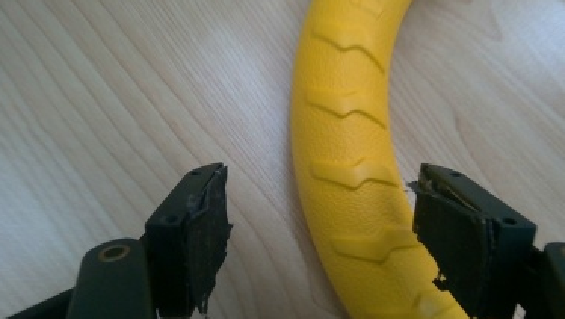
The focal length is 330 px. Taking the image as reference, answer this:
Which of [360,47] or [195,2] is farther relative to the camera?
[195,2]

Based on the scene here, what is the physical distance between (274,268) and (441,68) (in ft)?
0.42

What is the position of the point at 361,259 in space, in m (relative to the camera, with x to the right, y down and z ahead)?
(0.027, 0.034, 0.111)

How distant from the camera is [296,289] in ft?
0.48

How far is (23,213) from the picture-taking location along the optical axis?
0.15 m

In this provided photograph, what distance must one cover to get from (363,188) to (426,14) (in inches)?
4.43

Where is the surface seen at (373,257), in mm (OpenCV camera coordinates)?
(31, 34, 110)

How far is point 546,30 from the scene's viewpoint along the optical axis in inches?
6.70

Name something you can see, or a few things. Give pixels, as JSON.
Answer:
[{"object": "ring", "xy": [351, 138]}]

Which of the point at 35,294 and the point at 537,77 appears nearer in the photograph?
the point at 35,294

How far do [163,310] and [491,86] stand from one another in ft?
0.58

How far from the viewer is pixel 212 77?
0.525 ft

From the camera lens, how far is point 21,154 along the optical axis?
151mm

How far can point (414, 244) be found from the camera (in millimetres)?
109

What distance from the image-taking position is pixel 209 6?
16.6 centimetres

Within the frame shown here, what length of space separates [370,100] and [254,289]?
0.309 feet

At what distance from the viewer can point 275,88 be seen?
160 mm

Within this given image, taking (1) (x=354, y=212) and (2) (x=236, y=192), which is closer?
(1) (x=354, y=212)
